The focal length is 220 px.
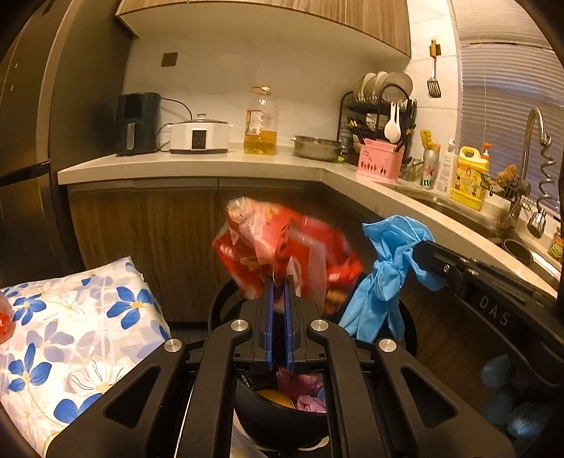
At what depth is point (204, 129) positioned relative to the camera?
782 millimetres

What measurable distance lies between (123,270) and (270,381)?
1.132ft

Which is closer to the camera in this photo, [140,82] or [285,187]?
[285,187]

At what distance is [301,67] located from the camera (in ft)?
3.345

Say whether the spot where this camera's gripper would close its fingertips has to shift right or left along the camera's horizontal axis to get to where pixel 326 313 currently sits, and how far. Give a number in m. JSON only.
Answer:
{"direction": "right", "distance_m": 0.033}

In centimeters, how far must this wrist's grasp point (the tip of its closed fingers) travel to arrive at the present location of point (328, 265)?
3.6

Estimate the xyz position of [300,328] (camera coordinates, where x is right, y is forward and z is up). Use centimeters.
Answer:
(0.8, 8.3, -4.0)

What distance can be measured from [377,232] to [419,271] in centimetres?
5.4

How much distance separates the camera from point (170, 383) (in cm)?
4.8

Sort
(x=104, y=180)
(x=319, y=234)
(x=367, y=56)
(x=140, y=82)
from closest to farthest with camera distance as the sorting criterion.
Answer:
(x=319, y=234), (x=104, y=180), (x=140, y=82), (x=367, y=56)

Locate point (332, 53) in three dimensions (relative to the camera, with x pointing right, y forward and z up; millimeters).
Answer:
(325, 1001, 1115)

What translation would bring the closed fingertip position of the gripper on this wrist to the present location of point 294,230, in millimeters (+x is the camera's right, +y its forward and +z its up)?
(9, 8, 35)

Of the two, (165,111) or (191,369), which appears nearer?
(191,369)

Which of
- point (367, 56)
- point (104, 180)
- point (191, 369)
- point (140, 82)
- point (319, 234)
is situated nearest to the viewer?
point (191, 369)

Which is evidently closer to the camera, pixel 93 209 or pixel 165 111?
pixel 93 209

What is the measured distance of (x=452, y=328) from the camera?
25.2 cm

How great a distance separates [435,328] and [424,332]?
30mm

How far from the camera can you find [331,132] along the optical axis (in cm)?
123.4

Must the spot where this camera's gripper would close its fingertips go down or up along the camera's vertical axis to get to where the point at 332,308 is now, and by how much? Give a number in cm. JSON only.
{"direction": "down", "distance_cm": 2.1}

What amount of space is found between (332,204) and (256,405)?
636 millimetres

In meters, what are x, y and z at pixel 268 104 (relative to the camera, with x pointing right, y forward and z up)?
(-0.057, 0.890, 0.585)

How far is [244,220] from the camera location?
13.6 centimetres

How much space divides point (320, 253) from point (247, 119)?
969 mm

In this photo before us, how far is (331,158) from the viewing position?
1049 millimetres

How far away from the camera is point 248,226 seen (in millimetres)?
132

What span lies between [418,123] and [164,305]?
4.883ft

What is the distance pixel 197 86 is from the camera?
93.3 centimetres
